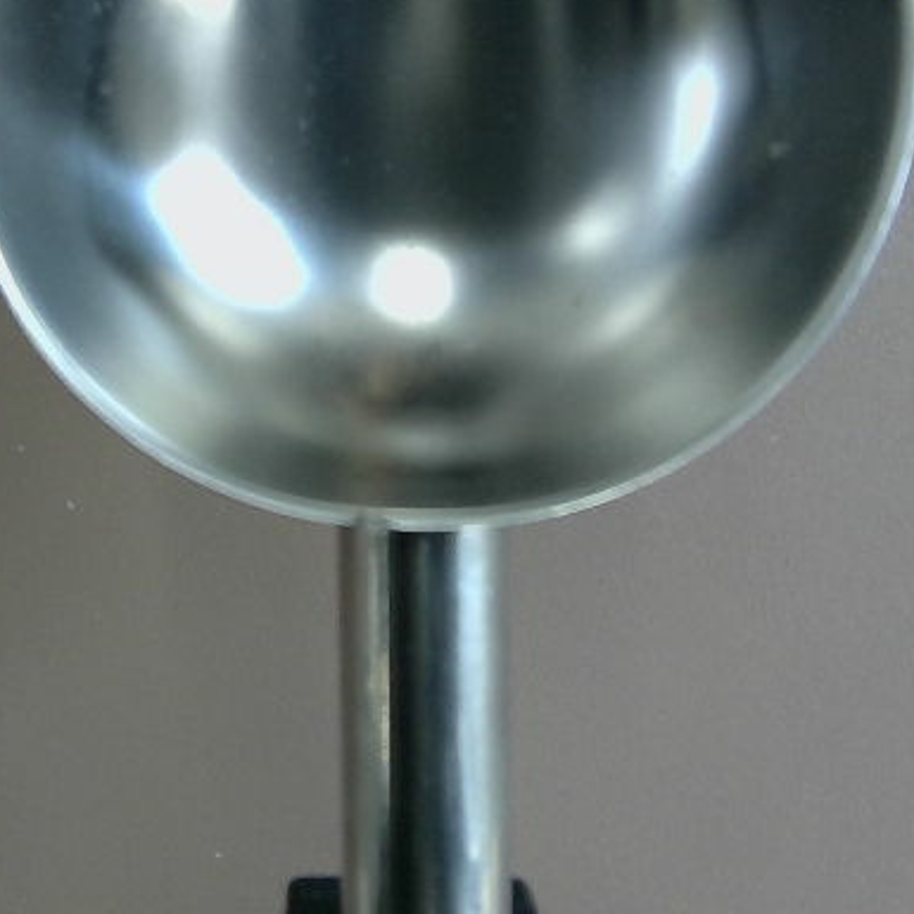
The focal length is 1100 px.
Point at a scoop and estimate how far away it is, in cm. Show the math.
Location: (433, 134)
Edge pixels: (36, 344), (815, 344)
Apparent span = 815 - 36 = 779 px
Actual span ≈ 9.4 cm
Depth = focal length × actual span / apparent span = 1100 × 9.4 / 779 = 13.3 cm
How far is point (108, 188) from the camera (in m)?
0.136
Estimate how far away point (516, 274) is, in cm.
14.2
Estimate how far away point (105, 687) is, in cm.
23.7
